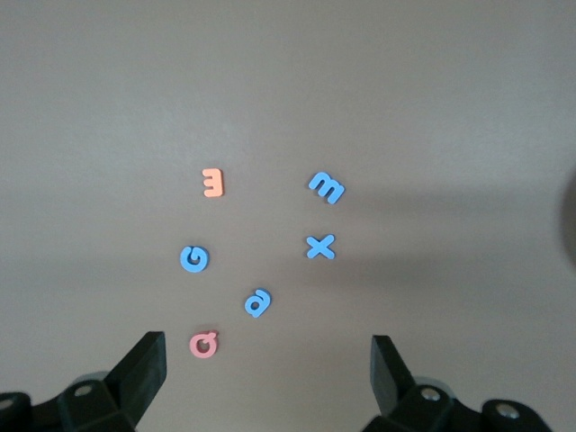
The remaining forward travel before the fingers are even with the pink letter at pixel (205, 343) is 0.259 metres.
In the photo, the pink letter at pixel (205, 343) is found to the left of the gripper.
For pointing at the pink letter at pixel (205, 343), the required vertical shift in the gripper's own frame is down.
